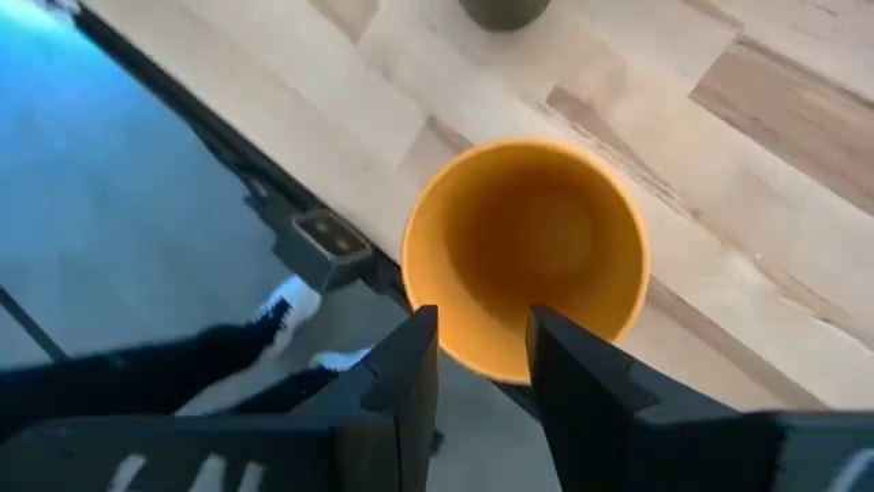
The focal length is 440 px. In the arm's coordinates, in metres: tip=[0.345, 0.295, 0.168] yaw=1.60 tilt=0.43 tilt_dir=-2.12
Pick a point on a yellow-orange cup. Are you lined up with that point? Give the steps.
Yellow-orange cup: pixel (523, 237)
Going straight down, the gripper lands at: (566, 245)
Gap right in the picture: about -0.026 m
Gap up in the picture: about 0.004 m
Picture right, in the arm's axes = (cos(yaw), sin(yaw)) = (cos(1.60), sin(1.60)) = (-0.029, 1.000)
Picture up, in the arm's axes = (-sin(yaw), cos(yaw)) = (-1.000, -0.029)
Move = gap right * picture right + gap up * picture up = -0.026 * (-0.029, 1.000) + 0.004 * (-1.000, -0.029) = (-0.003, -0.026) m
New position = tip + move = (0.345, 0.295) + (-0.003, -0.026) = (0.342, 0.269) m
Distance to move = sqrt((-0.003)^2 + (-0.026)^2) = 0.026 m
Lined up (within 0.02 m)? 0.026 >= 0.02, so no
